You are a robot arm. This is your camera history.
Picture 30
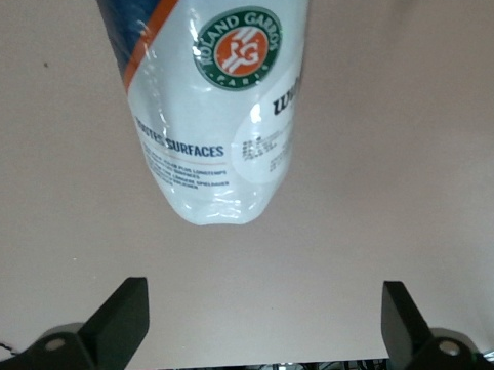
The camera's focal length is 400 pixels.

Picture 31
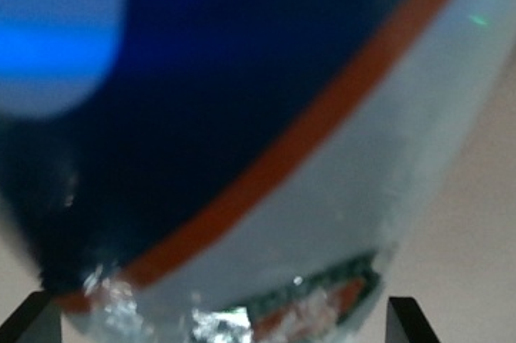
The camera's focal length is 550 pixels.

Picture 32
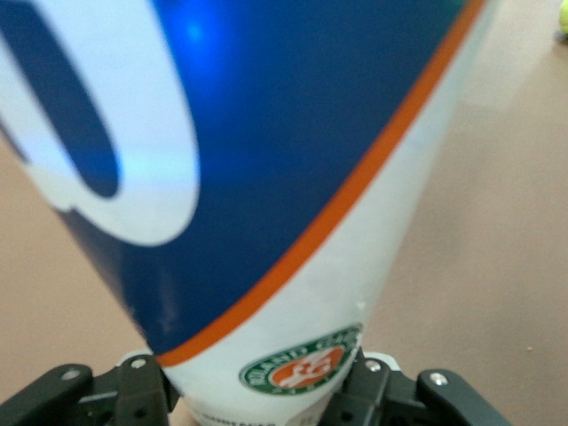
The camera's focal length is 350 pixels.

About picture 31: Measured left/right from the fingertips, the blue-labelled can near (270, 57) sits 0.013 m right.
